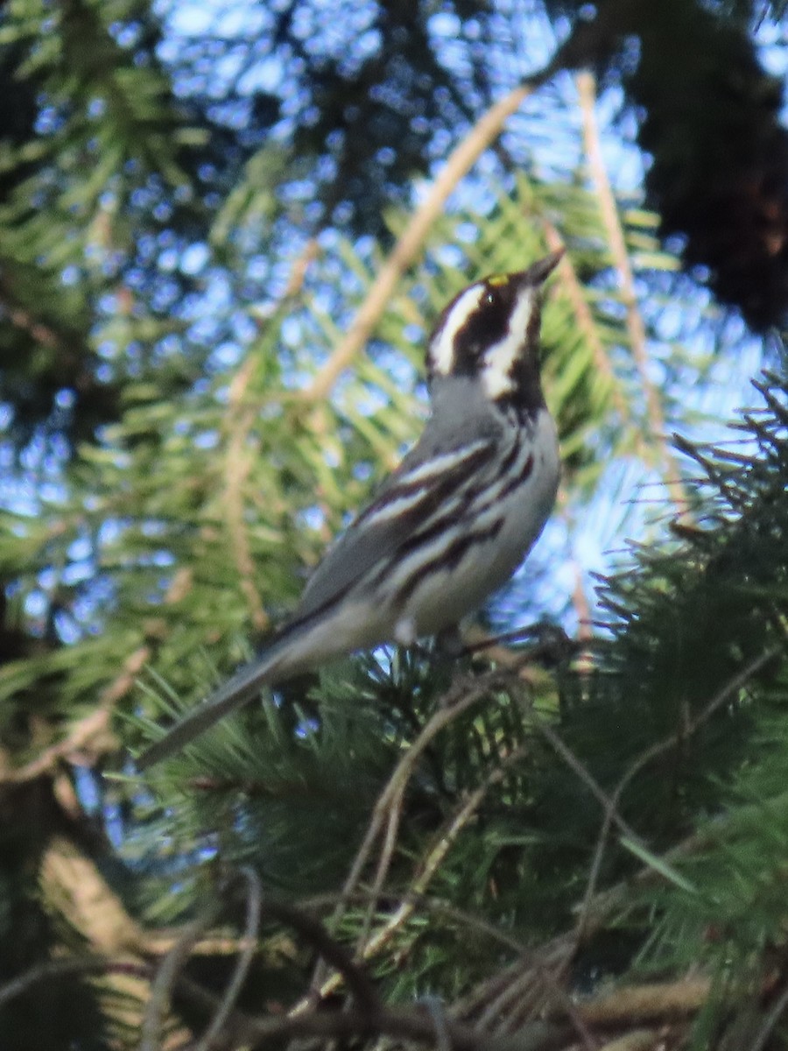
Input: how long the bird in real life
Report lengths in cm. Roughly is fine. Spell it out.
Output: Twelve centimetres
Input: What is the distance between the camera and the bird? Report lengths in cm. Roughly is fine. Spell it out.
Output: Fifty-two centimetres
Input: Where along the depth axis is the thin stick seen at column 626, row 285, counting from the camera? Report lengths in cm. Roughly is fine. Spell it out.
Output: Forty-nine centimetres
